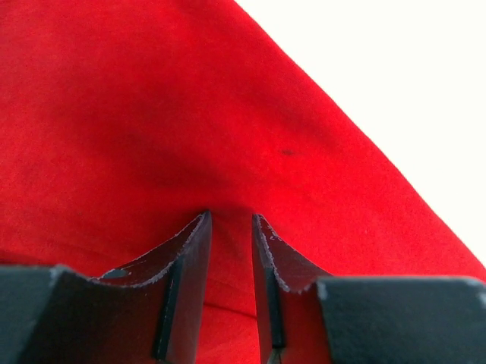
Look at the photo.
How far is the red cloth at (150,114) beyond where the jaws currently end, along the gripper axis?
0.030m
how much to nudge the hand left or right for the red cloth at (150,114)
left 0.036m
